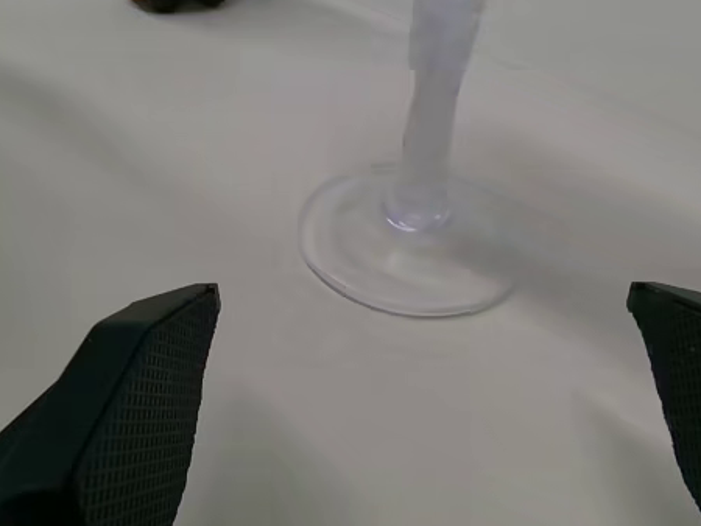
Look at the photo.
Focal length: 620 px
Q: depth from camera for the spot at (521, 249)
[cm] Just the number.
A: 19.1
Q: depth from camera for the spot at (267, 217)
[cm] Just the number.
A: 19.6
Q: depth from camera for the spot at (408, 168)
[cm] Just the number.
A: 17.9
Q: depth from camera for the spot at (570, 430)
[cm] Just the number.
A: 13.5
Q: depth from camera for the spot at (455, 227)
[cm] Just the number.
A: 19.7
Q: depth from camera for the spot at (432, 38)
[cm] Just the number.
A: 13.8
